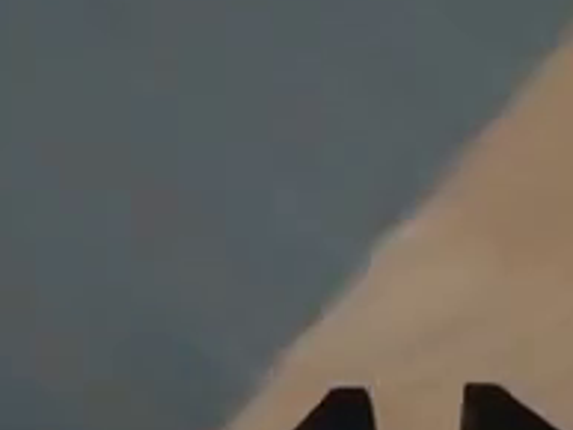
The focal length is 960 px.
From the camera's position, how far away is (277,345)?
0.654ft

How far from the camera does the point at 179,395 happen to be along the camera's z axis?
0.633 feet

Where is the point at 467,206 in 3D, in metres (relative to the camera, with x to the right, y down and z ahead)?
(0.041, -0.002, 0.215)

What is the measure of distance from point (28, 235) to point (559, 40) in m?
0.130

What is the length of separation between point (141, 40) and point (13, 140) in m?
0.034

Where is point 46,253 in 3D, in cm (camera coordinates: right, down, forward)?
(-4.7, 0.8, 19.2)

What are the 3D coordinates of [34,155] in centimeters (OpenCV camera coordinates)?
(-5.0, -1.2, 19.5)

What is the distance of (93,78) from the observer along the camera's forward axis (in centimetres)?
20.1

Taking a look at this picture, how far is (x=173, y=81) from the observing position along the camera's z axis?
0.673 feet

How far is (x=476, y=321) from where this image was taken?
8.29 inches

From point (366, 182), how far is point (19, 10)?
81 millimetres

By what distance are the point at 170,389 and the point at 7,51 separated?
76 mm

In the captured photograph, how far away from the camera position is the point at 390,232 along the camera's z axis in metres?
0.210

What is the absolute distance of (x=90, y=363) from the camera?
19.0cm

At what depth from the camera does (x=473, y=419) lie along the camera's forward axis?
0.315 feet

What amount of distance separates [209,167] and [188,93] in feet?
0.054

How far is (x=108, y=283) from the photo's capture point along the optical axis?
19.4 centimetres

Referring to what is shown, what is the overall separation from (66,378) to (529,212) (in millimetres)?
108
